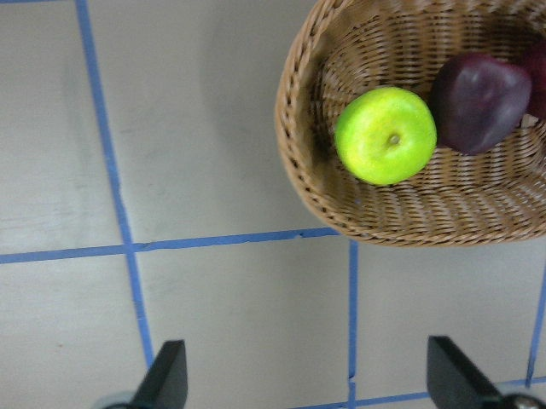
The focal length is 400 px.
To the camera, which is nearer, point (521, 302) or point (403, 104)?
point (403, 104)

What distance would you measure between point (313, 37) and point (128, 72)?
0.556 feet

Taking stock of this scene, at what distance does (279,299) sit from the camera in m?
0.443

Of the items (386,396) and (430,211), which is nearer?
(430,211)

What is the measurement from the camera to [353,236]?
1.159 ft

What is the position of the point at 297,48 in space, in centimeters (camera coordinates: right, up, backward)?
(1.7, 11.7, -29.8)

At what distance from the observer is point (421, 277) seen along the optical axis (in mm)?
454

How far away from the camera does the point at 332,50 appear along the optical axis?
1.190 ft

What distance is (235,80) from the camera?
1.198 feet

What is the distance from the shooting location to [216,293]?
433 mm

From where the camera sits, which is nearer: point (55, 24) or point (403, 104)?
point (403, 104)

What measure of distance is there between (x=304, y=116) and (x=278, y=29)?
8.1 centimetres

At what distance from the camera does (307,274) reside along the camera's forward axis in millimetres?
437

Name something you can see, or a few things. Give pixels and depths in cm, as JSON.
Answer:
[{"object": "green apple", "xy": [386, 135], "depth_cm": 31.8}, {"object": "basket", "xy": [299, 162], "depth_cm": 32.5}]

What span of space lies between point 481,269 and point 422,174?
149mm

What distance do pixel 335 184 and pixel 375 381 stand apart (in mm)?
277

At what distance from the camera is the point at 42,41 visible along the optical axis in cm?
33.9

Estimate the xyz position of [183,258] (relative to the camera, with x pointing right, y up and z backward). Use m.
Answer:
(-0.095, -0.057, -0.416)
